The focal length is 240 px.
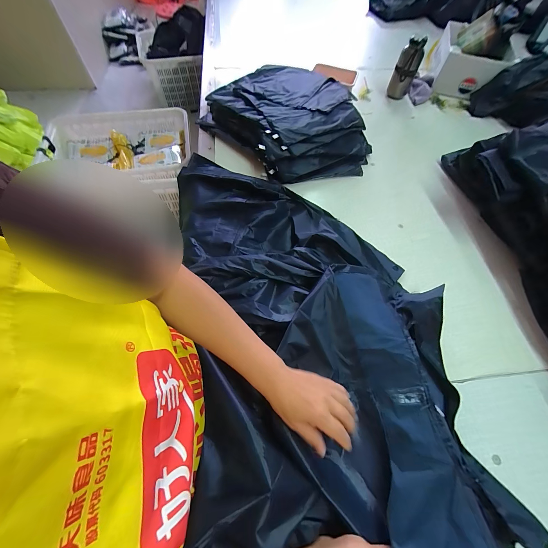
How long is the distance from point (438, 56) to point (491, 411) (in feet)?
4.519

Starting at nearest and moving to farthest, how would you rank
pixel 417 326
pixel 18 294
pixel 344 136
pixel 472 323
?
pixel 18 294 → pixel 417 326 → pixel 472 323 → pixel 344 136

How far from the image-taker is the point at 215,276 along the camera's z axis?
0.489m

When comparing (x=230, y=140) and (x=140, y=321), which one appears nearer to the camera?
(x=140, y=321)

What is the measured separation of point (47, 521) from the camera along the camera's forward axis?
13.2 cm

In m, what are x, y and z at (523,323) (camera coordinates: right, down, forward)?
(0.533, 0.105, 0.514)

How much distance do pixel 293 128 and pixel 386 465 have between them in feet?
2.369

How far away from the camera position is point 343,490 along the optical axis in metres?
0.343

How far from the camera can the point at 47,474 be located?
132 millimetres

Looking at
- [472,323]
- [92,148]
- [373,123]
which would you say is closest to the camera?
[472,323]

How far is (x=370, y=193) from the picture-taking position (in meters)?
0.668

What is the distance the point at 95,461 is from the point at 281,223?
20.73 inches

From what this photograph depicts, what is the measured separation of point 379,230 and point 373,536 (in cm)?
55.8

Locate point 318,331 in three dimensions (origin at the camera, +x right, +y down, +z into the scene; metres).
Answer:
(0.078, 0.100, 0.418)

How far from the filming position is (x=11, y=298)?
0.469 feet

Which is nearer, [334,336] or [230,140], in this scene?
[334,336]

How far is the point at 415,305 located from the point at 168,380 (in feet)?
1.438

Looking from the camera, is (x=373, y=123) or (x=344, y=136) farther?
(x=373, y=123)

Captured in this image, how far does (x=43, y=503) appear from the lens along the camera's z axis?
13.1cm

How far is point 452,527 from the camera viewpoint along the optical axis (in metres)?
0.321

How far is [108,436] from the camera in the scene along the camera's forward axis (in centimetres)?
16.3

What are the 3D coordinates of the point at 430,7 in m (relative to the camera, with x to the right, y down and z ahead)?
(0.902, -1.538, 1.389)

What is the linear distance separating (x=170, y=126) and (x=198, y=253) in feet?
4.590
